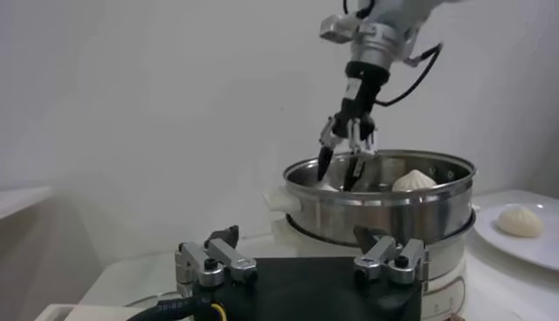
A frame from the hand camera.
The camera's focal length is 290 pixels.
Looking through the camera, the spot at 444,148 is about 33.0 inches away.
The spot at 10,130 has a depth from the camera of 23.8 inches.
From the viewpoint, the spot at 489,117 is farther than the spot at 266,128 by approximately 5.1 inches.
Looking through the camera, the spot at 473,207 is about 31.5 inches away.
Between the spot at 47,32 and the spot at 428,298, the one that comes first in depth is the spot at 428,298.
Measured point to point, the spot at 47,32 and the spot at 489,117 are 44.8 inches apart.
